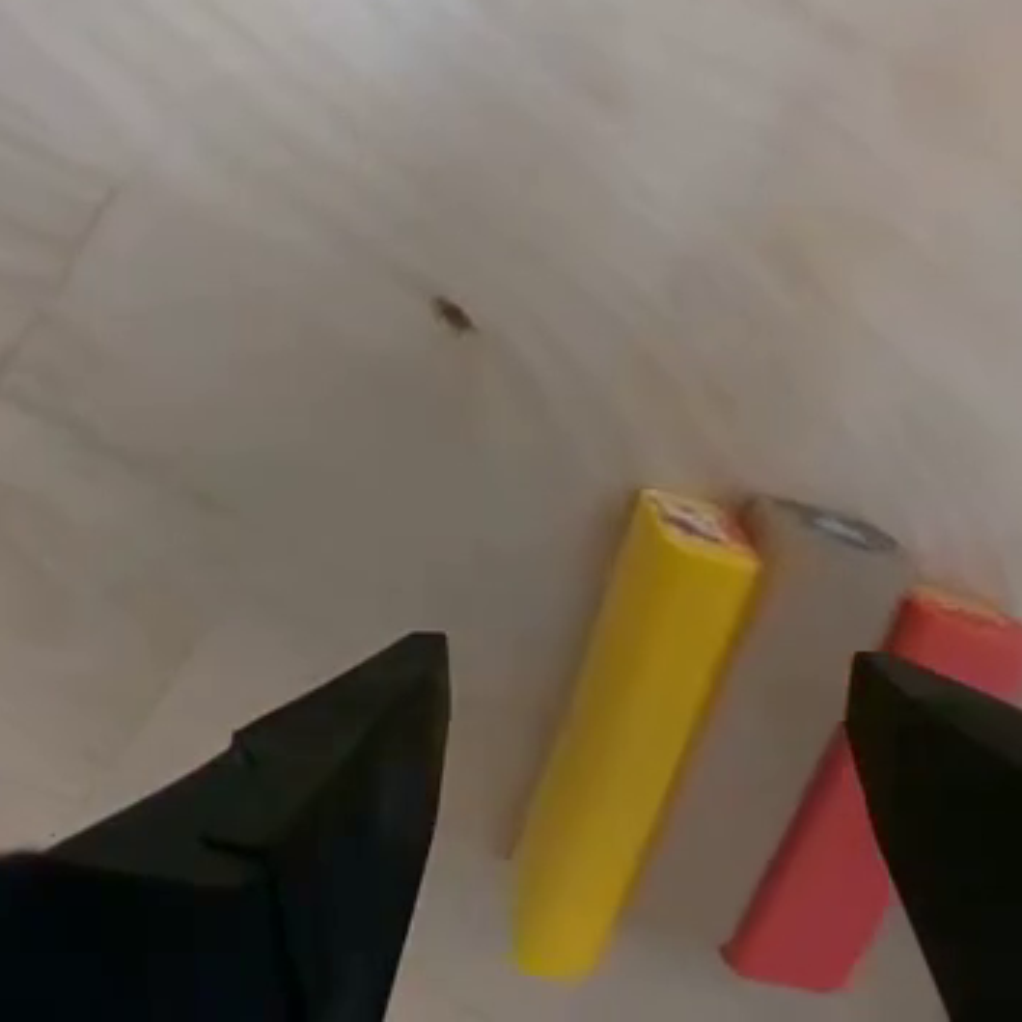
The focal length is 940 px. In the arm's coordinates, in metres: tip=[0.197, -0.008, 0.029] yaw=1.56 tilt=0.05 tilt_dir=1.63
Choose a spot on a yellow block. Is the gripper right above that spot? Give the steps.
Yellow block: at (676, 592)
Where the gripper would land: (639, 592)
Offset right in the picture ≈ 0.005 m
Offset up in the picture ≈ 0.000 m
Picture right, in the arm's axes = (cos(yaw), sin(yaw)) = (cos(1.56), sin(1.56)) = (0.011, 1.000)
Picture up, in the arm's axes = (-sin(yaw), cos(yaw)) = (-1.000, 0.011)
Move = offset right × picture right + offset up × picture up = 0.005 × (0.011, 1.000) + 0.000 × (-1.000, 0.011) = (0.000, 0.005) m
Goal = tip + move = (0.197, -0.008) + (0.000, 0.005) = (0.197, -0.003) m
Distance to move = √(0.000² + 0.005²) = 0.005 m
Lined up (within 0.02 m)? 0.005 < 0.02, so yes
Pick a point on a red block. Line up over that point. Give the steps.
Red block: at (826, 890)
Where the gripper would land: (639, 592)
Offset right in the picture ≈ 0.033 m
Offset up in the picture ≈ -0.057 m
Picture right, in the arm's axes = (cos(yaw), sin(yaw)) = (cos(1.56), sin(1.56)) = (0.011, 1.000)
Picture up, in the arm's axes = (-sin(yaw), cos(yaw)) = (-1.000, 0.011)
Move = offset right × picture right + offset up × picture up = 0.033 × (0.011, 1.000) + (-0.057) × (-1.000, 0.011) = (0.057, 0.032) m
Goal = tip + move = (0.197, -0.008) + (0.057, 0.032) = (0.254, 0.024) m
Distance to move = √(0.057² + 0.032²) = 0.065 m
Lined up before moving (within 0.02 m)? 0.065 ≥ 0.02, so no
